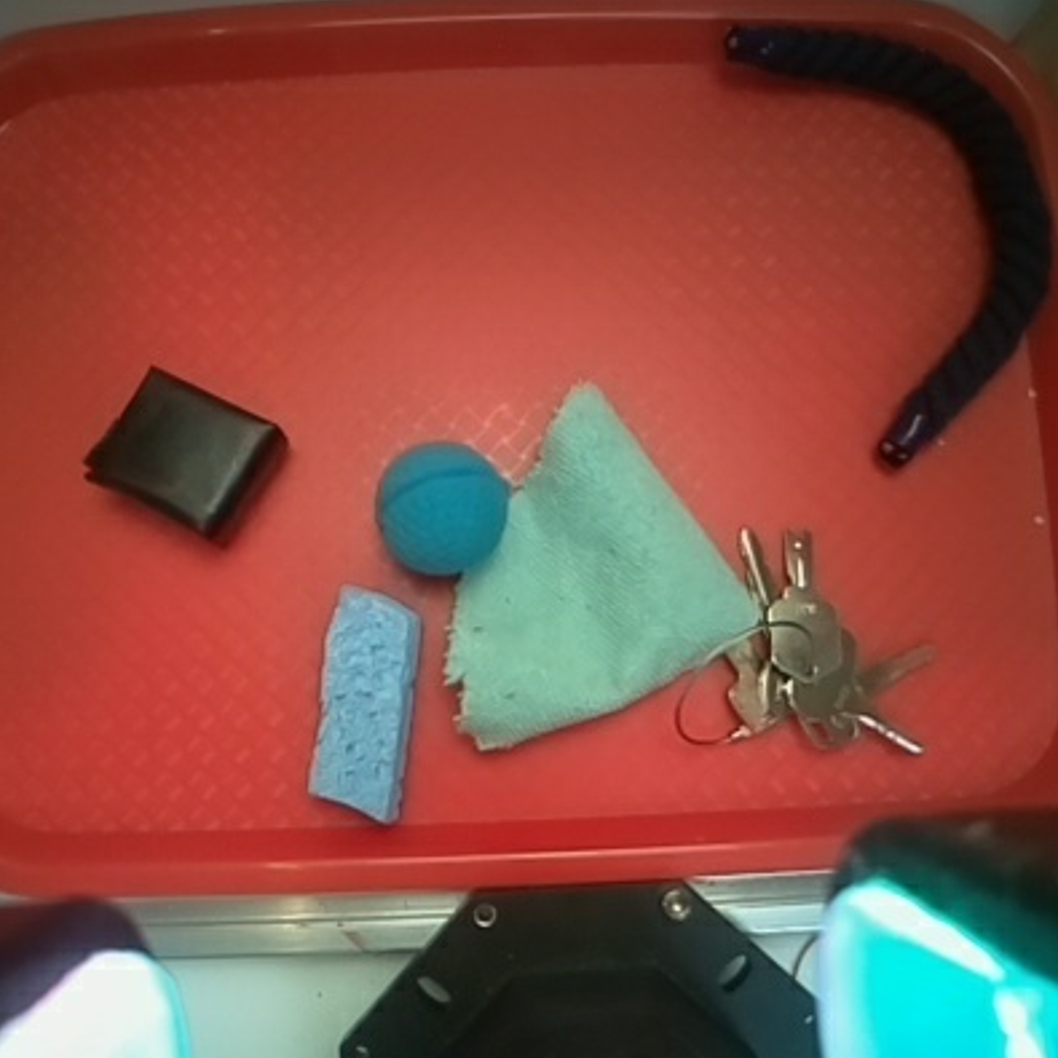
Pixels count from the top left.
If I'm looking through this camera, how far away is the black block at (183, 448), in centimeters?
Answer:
~27.2 cm.
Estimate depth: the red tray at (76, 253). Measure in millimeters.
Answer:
~294 mm.
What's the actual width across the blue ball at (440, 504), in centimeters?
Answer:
~3.7 cm.
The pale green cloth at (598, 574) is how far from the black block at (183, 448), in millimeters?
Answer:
~135 mm.
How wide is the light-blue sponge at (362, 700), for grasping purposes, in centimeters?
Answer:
~2.7 cm.
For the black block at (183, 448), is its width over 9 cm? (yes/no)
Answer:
No.
